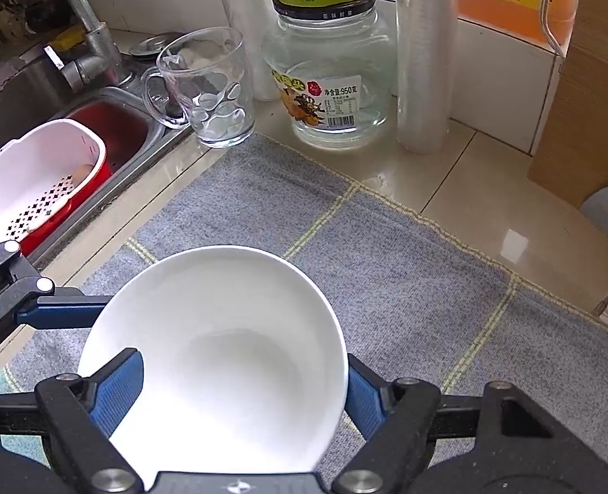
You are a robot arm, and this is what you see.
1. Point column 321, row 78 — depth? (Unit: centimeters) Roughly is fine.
roughly 30 centimetres
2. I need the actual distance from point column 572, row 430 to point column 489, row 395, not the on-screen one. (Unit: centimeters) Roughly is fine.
roughly 20 centimetres
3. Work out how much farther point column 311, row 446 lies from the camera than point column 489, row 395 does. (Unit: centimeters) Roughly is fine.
roughly 3 centimetres
